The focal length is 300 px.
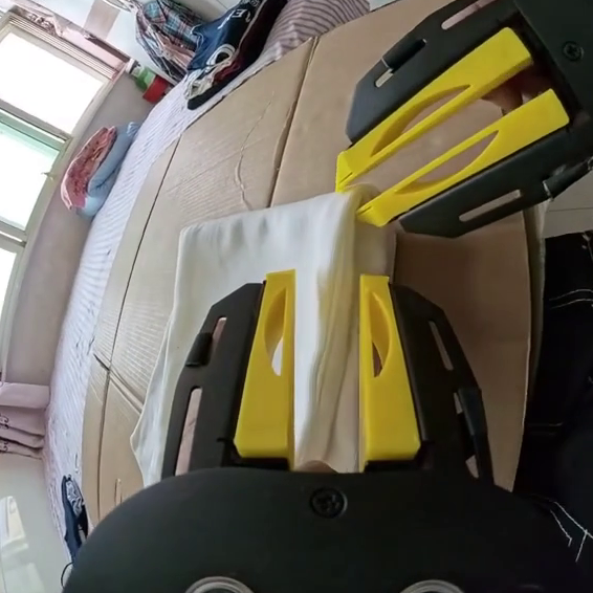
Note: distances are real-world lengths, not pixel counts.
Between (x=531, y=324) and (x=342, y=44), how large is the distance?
1.885ft

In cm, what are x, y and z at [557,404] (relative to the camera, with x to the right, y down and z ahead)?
(19.7, 8.8, 16.4)

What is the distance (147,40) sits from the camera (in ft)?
6.014

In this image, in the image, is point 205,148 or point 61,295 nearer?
point 205,148

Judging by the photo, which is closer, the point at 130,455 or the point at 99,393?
the point at 130,455

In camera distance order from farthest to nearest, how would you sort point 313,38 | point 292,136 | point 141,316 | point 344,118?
point 141,316, point 313,38, point 292,136, point 344,118

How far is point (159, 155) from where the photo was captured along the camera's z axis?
117.9 centimetres

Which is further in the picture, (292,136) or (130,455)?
(130,455)

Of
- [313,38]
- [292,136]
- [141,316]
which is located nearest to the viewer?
[292,136]

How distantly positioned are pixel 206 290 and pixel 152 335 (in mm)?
272

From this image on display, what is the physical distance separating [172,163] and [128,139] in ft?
6.066

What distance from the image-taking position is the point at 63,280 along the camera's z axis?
2.364 metres

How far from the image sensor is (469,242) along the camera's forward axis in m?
0.227

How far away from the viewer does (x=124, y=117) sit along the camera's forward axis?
8.624 feet

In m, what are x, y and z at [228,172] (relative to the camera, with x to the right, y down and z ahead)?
(-0.137, -0.243, 0.548)

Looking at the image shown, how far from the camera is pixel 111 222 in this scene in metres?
1.554

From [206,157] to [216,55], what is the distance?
0.392m

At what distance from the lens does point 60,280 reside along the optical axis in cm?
234.7

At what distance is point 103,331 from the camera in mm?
925

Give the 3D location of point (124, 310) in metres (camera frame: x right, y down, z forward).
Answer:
(-0.506, 0.048, 0.793)

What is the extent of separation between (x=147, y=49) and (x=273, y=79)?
262.7 centimetres

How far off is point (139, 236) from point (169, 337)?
1.937 ft

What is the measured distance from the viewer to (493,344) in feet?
0.648
